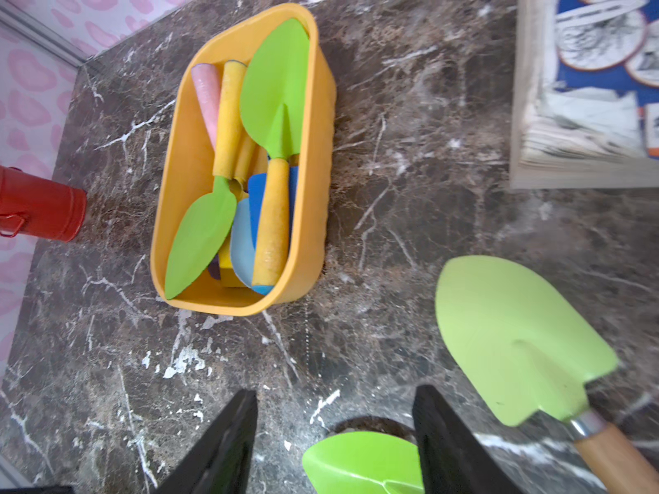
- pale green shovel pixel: column 515, row 338
